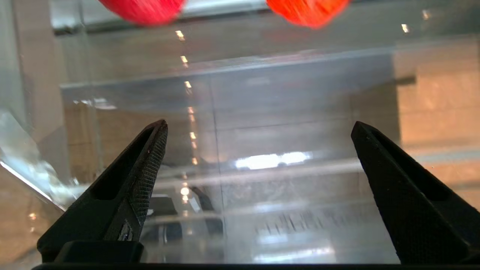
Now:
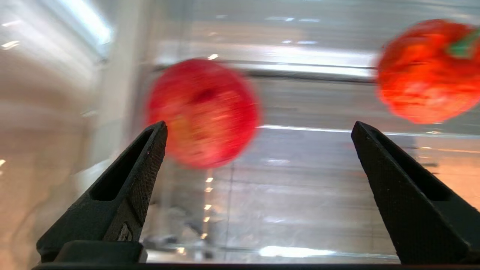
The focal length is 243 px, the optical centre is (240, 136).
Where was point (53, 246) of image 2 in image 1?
on the gripper
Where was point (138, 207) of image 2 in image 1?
on the gripper
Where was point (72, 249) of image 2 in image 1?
on the gripper
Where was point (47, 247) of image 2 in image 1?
on the gripper
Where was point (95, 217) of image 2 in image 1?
on the gripper
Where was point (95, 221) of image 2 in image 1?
on the gripper
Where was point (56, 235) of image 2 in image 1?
on the gripper
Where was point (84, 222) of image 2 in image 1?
on the gripper
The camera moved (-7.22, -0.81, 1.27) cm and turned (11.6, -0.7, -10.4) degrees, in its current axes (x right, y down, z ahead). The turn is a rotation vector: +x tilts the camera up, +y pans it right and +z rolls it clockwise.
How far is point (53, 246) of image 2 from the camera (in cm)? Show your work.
Match in image 1: it moves with the camera, so can't triangulate
Estimated depth: about 6.2 cm
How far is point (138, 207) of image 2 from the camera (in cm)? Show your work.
Match in image 1: it moves with the camera, so can't triangulate
Estimated depth: about 8.8 cm
